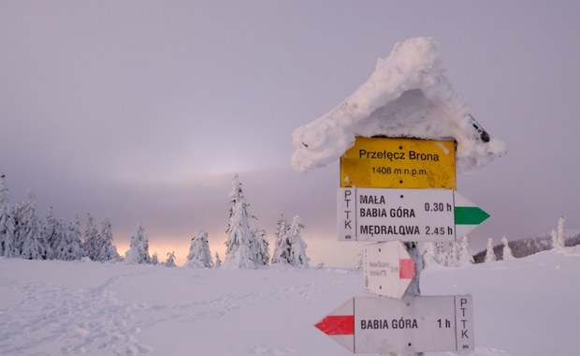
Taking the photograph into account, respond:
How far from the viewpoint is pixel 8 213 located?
46.3 m

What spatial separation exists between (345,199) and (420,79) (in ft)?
4.25

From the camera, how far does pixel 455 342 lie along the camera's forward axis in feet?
11.3

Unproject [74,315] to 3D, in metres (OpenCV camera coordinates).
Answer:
(-7.12, 4.53, 12.42)

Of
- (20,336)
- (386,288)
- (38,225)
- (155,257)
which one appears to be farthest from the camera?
(155,257)

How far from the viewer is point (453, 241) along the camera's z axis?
3516 mm

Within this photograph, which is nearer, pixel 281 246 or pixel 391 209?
pixel 391 209

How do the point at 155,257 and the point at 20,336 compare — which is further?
the point at 155,257

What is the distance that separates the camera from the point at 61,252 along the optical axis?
5809 cm

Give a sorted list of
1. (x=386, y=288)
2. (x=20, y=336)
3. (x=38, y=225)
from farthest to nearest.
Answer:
(x=38, y=225), (x=20, y=336), (x=386, y=288)

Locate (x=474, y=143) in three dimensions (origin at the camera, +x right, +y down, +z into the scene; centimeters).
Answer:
(186, -34, 379)

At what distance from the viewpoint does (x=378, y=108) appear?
3.60 metres

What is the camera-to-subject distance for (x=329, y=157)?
357cm

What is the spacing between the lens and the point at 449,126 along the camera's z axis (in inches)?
152

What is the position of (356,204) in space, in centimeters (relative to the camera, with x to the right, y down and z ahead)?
(63, 25, 352)

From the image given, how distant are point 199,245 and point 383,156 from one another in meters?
52.5

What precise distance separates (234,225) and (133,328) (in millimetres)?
31692

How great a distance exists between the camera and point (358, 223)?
11.5 ft

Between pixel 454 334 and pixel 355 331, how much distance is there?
919mm

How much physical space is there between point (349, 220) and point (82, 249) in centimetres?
6848

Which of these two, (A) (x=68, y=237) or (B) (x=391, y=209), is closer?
(B) (x=391, y=209)

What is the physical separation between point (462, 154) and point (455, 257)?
83.3 metres

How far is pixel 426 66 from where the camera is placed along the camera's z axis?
3.36 m
